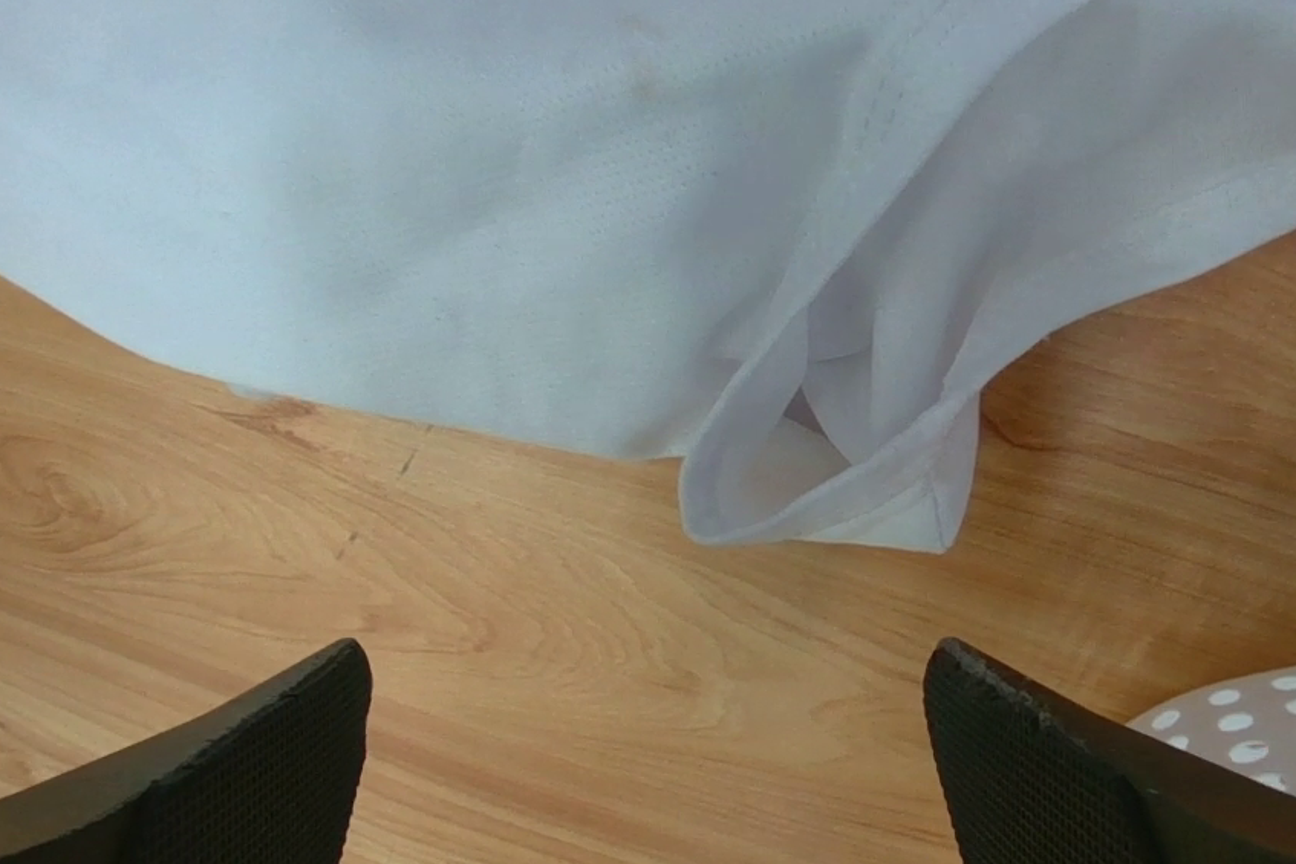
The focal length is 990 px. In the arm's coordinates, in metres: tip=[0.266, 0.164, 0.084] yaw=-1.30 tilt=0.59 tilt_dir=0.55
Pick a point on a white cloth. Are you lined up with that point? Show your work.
White cloth: at (516, 288)
Spot straight below the gripper: (714, 516)
Error right in the image ≈ -0.034 m
Error up in the image ≈ 0.049 m
Image right, in the arm's axes = (cos(yaw), sin(yaw)) = (cos(-1.30), sin(-1.30)) = (0.267, -0.964)
Image up, in the arm's axes = (-sin(yaw), cos(yaw)) = (0.964, 0.267)
Move = error right · image right + error up · image up = -0.034 · (0.267, -0.964) + 0.049 · (0.964, 0.267) = (0.038, 0.046) m
New position = tip + move = (0.266, 0.164) + (0.038, 0.046) = (0.304, 0.210) m
Distance to move = √(0.038² + 0.046²) = 0.060 m
Lined up (within 0.02 m)? 0.060 ≥ 0.02, so no
